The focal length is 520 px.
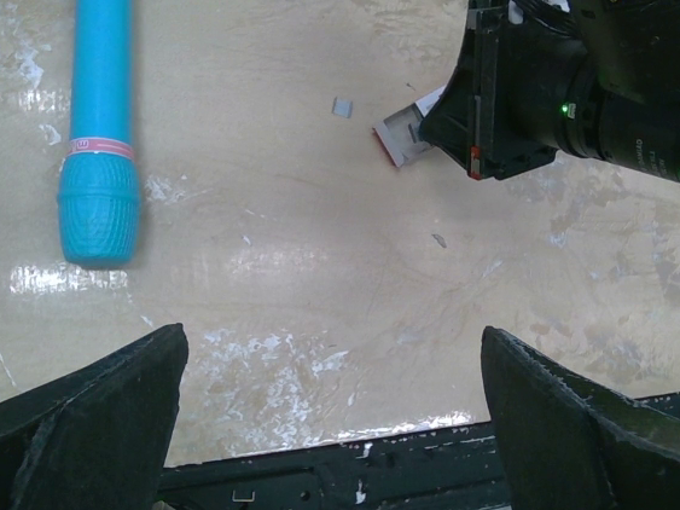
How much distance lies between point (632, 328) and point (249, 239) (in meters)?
0.339

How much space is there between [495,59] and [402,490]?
0.287 m

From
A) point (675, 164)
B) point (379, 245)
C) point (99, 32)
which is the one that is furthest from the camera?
point (379, 245)

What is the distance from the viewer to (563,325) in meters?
0.424

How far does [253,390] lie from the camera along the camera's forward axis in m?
0.347

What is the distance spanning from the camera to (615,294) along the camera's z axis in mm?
443

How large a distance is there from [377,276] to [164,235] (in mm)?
150

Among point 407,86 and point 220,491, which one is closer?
point 220,491

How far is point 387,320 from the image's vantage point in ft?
1.247

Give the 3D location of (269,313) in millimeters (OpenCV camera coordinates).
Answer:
(-47, 40, 356)

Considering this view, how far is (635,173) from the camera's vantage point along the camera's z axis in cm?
46.6

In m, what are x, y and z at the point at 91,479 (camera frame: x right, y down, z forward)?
(-0.045, 0.041, 0.096)

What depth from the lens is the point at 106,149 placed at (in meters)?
0.303

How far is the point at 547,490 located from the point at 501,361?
3.4cm

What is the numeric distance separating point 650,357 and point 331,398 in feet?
0.963

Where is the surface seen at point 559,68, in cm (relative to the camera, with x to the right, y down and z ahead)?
(10.4, -8.8, 24.0)

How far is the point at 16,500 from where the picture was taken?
7.5cm

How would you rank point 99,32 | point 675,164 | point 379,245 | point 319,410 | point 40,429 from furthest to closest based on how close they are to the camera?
point 379,245
point 319,410
point 99,32
point 675,164
point 40,429

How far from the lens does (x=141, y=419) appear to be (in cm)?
11.6

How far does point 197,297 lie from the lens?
0.345m

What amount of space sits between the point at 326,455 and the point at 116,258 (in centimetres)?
18.7

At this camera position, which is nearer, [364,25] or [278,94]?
[278,94]

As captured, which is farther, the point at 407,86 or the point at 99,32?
the point at 407,86
